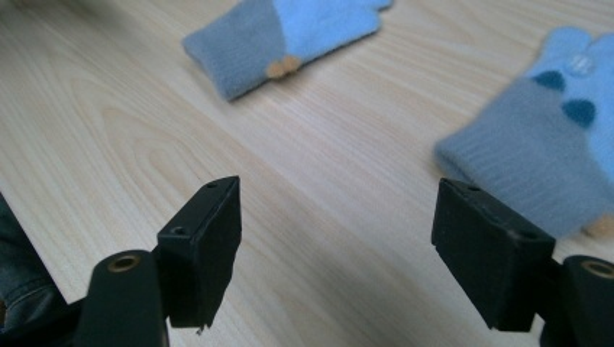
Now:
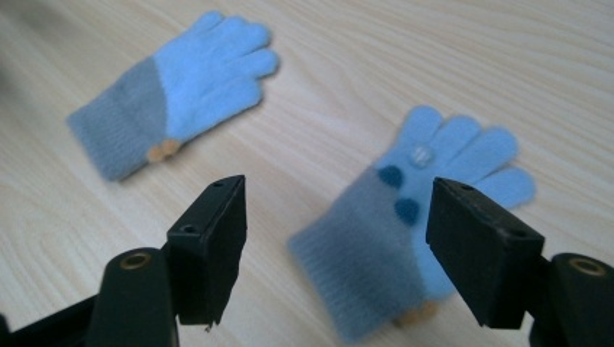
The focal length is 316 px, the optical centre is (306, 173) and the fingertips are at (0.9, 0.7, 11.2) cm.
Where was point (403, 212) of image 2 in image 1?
[576, 112]
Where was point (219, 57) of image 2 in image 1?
out of view
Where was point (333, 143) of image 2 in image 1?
[464, 66]
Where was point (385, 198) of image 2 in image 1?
[549, 102]
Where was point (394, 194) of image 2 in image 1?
[559, 97]
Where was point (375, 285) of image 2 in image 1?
[551, 189]
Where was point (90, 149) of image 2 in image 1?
[211, 61]
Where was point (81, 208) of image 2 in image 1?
[192, 127]
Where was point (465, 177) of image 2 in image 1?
out of view
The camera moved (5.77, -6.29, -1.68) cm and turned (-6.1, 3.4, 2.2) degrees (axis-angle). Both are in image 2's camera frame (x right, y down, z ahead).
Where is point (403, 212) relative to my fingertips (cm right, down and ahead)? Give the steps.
Match in image 1: (576, 112)
Lens distortion: small
Without the rotation = (576, 112) rotated by (6.1, -3.4, -2.2) degrees = (549, 70)
Parallax in x = 549 - 403 = 146 px
Pixels from centre = 549 - 306 = 243 px
Depth = (focal length * move right - pixels from centre * move ahead) / parallax = (316 * 5.77 - 243 * (-1.68)) / 146 = (1823.32 - (-408.24)) / 146 = 2231.56 / 146 = 15.3 cm
Right of the camera = (x - centre x) * depth / focal length = (403 - 306) * 15.3 / 316 = 4.7 cm
Down from the camera = (y - centre y) * depth / focal length = (212 - 173) * 15.3 / 316 = 1.9 cm
Offset = (right, down, depth) - fingertips = (4.7, 1.9, 15.3) - (0.9, 0.7, 11.2) = (3.8, 1.2, 4.1) cm
Is that point where the fingertips would close? no
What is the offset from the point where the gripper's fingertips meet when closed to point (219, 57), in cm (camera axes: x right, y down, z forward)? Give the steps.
Match in image 1: out of view, so can't triangulate
Depth ≈ 20.7 cm
Right of the camera = (x - centre x) * depth / focal length = (219 - 306) * 20.7 / 316 = -5.7 cm
Down from the camera = (y - centre y) * depth / focal length = (57 - 173) * 20.7 / 316 = -7.6 cm
Offset = (right, down, depth) - fingertips = (-5.7, -7.6, 20.7) - (0.9, 0.7, 11.2) = (-6.6, -8.3, 9.5) cm
Is that point where the fingertips would close? no
